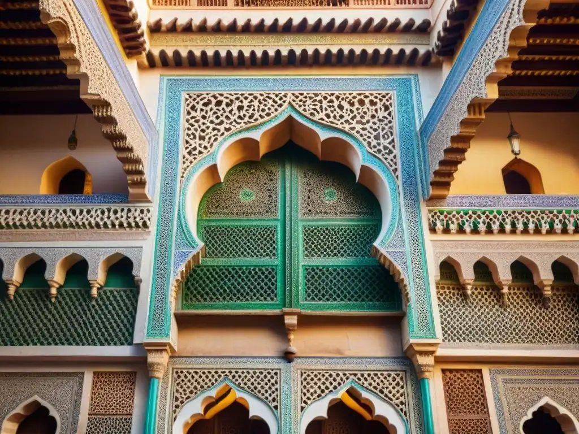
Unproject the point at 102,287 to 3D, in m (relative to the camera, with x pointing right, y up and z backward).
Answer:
(-1.58, -0.59, -5.25)

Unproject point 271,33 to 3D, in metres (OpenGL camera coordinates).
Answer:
(-0.17, 1.76, -5.96)

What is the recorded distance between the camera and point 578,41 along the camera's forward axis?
541 centimetres

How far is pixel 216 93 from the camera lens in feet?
19.4

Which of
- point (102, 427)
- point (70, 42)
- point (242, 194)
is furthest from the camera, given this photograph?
point (242, 194)

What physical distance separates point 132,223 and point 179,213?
1.32ft

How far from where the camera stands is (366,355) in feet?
17.0

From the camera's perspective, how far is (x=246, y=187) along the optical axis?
233 inches

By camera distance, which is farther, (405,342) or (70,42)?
(405,342)

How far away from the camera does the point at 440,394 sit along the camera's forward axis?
495 cm

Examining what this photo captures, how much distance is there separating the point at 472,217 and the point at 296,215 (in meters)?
1.55

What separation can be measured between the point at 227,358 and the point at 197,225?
49.7 inches

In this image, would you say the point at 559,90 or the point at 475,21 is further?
the point at 559,90

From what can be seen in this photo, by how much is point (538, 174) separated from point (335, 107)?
2.08 metres

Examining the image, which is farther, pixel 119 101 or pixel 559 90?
pixel 559 90

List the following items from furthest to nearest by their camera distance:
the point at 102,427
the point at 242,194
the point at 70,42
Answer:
1. the point at 242,194
2. the point at 102,427
3. the point at 70,42

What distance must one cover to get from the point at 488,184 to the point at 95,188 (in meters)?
3.70

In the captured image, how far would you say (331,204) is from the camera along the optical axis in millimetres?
5797

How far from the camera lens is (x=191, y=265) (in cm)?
530

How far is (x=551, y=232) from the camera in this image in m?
5.29

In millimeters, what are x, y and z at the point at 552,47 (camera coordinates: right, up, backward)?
(2404, 1552, -5691)

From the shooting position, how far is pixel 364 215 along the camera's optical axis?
5762 mm

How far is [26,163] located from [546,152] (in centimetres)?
503
